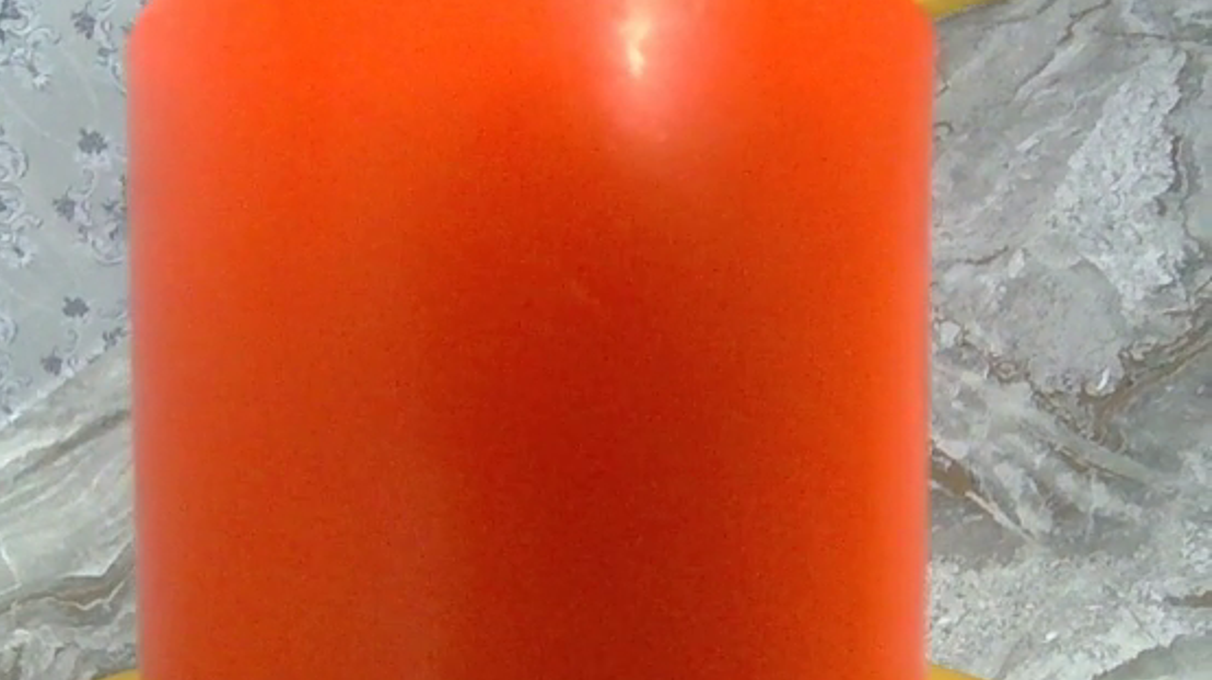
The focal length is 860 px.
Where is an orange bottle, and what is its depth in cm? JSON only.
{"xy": [534, 125], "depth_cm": 4.5}
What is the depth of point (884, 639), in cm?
5.3
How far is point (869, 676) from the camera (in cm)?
5.2
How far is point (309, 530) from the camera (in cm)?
4.8
